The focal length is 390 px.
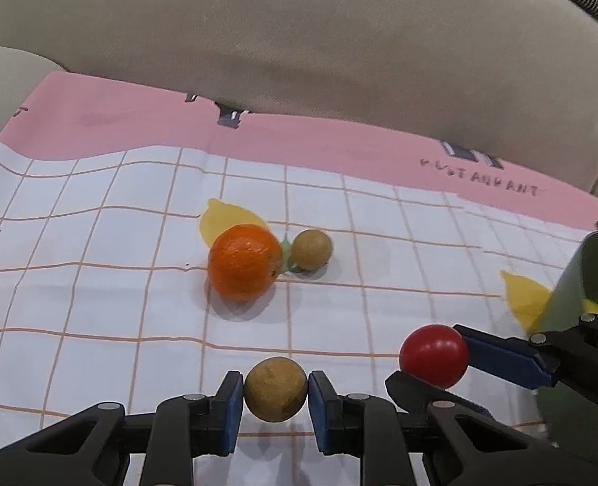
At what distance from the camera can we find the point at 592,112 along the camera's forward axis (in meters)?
0.431

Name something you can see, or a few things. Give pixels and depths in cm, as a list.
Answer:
- checked cloth (67,305): 20.3 cm
- backrest (278,42): 38.4 cm
- small brown round fruit (276,388): 13.6 cm

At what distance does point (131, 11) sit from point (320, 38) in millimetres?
210

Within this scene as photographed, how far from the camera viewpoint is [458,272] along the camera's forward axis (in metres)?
0.279

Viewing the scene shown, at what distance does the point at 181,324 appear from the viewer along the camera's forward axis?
20.6 centimetres

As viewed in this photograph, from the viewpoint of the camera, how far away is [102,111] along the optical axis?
1.107 feet

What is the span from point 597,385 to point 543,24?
1.607ft

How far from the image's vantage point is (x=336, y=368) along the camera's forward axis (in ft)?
0.684

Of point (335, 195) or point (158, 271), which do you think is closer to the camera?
point (158, 271)

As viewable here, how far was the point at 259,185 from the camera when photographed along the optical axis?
0.985 feet

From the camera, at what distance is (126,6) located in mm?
348

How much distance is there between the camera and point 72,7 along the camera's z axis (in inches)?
13.27

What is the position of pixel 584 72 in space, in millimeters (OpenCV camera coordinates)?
(405, -256, 408)

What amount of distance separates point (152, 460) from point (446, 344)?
4.98 inches

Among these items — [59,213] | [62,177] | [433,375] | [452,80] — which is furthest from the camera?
[452,80]

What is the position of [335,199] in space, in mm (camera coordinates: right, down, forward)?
(29, -35, 307)

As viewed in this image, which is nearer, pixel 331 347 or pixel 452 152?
pixel 331 347

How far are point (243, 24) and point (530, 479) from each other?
0.435 m
